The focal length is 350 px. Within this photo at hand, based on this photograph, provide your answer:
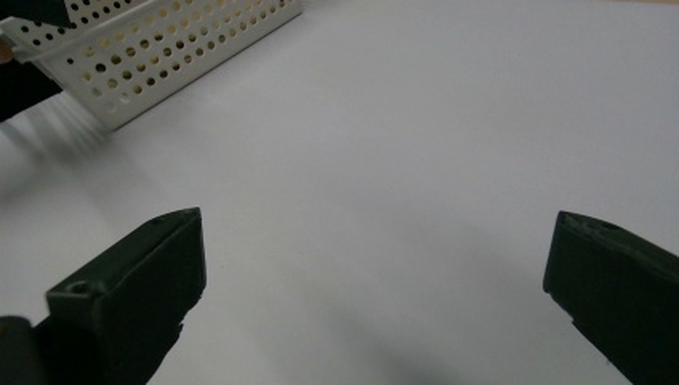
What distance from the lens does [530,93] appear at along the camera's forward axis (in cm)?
23.9

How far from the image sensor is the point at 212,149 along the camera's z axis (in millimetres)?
283

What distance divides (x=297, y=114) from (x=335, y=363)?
0.650 ft

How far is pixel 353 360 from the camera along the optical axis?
0.151 metres

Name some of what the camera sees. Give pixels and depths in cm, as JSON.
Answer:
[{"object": "basket", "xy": [160, 48], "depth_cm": 33.7}]

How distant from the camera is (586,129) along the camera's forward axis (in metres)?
0.207

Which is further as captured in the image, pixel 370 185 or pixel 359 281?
pixel 370 185

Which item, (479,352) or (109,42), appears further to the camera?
(109,42)

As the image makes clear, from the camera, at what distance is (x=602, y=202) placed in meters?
0.173

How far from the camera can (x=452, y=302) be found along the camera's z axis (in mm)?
158

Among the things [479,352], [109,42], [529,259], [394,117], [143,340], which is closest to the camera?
[143,340]

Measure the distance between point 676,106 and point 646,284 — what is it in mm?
207

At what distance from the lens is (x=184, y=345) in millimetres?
175

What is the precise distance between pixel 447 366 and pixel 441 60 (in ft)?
0.791

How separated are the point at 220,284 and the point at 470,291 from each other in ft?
0.431

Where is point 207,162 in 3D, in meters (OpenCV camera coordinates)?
(-0.104, -0.023, 0.274)

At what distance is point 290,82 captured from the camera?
0.327 m

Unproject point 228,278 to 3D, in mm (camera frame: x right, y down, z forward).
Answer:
(-62, 48, 196)
